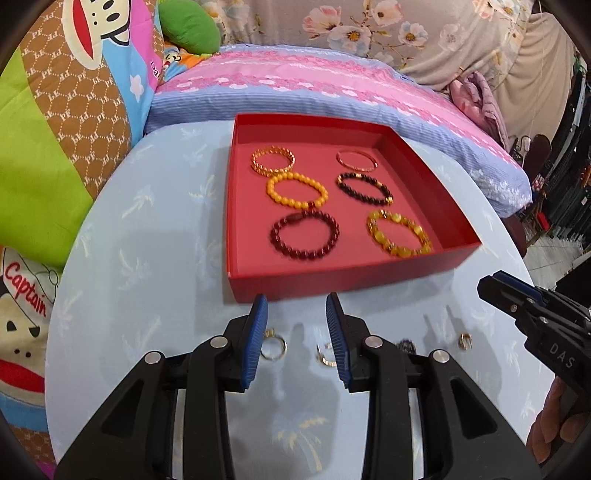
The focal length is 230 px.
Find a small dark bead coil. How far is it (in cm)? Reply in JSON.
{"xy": [292, 219], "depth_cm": 22.3}
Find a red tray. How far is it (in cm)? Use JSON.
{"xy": [251, 249], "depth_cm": 20.2}
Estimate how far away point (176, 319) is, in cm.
15.6
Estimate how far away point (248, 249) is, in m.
0.20
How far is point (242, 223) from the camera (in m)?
0.22
